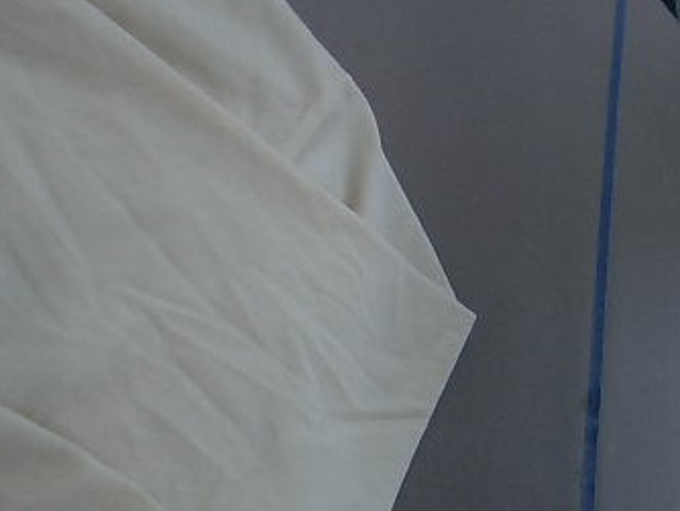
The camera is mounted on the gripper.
Estimate depth: the spot at pixel [491, 432]. A rough figure will do.
=> 43 centimetres
Between the spot at pixel [237, 491] and the spot at pixel [516, 424], what's closest to the camera?
=> the spot at pixel [237, 491]
Estimate the distance that separates the spot at pixel [296, 341] and the spot at pixel [463, 27]. A rough figure will do.
=> 21 centimetres
Can you tell how far the spot at pixel [296, 341] is from the camera? A rough figure will do.
=> 34 centimetres
How far would I have to move to get from the spot at pixel [516, 424] to the spot at pixel [479, 21] in a straight line? A rough figure will do.
=> 21 centimetres
What depth does the camera see the spot at pixel [440, 178] at? A rough figure will do.
=> 43 centimetres
